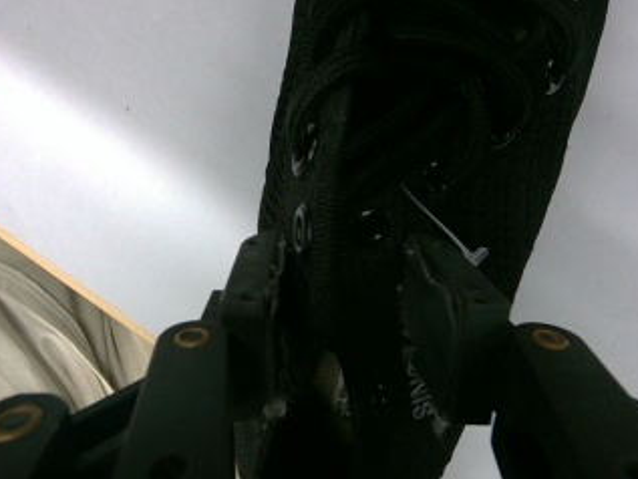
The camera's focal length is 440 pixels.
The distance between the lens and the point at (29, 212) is 19.9 cm.
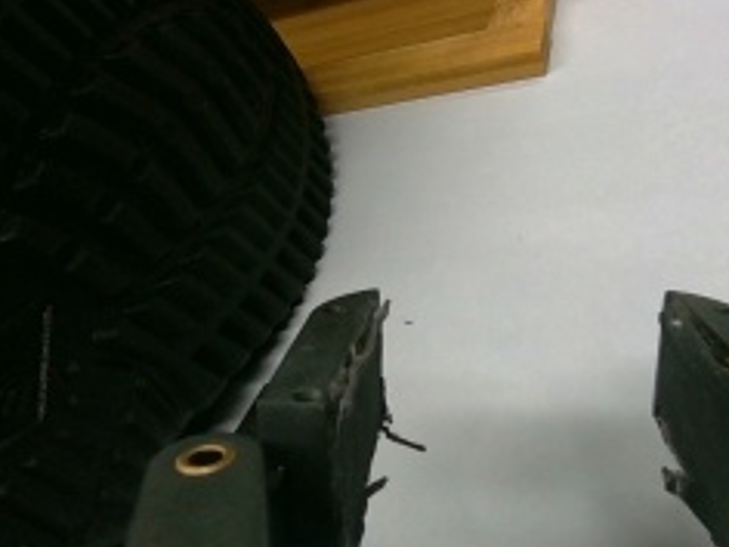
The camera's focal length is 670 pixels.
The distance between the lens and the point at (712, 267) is 13.8 cm.
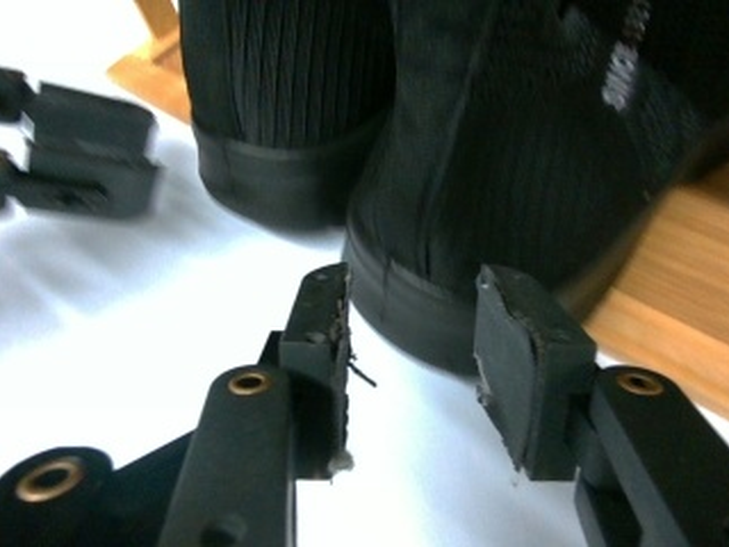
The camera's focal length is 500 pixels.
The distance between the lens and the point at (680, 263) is 18.0 cm.
